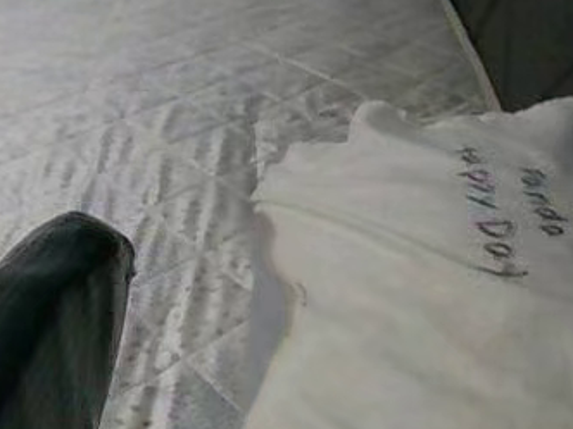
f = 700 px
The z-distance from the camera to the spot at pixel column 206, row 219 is 77.0 centimeters.
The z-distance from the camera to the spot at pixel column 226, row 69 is 105.9 centimeters.
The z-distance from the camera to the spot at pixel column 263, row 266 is 57.5 centimeters.
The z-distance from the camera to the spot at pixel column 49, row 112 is 95.4 centimeters.
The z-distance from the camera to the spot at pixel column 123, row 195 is 80.3 centimeters.
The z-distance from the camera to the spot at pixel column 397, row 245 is 48.3 centimeters.
